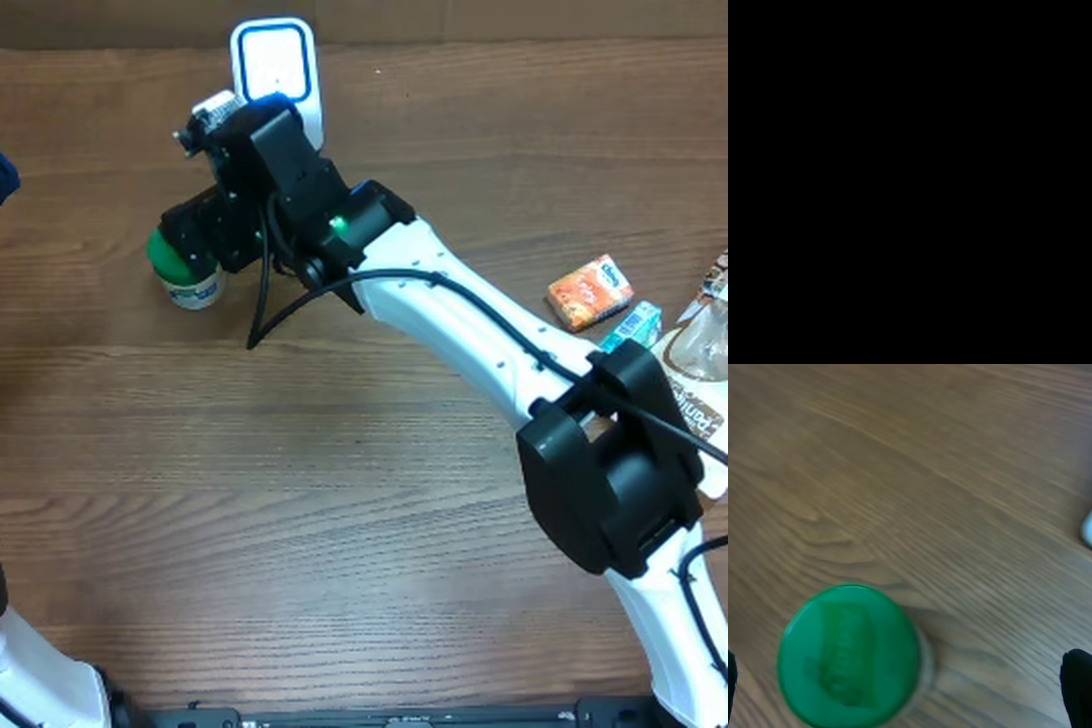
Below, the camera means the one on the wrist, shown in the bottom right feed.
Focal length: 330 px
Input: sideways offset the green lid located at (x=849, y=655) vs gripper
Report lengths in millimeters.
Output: Left: 25mm.
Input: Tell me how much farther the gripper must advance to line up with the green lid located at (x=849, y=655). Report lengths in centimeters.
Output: 4.0cm.
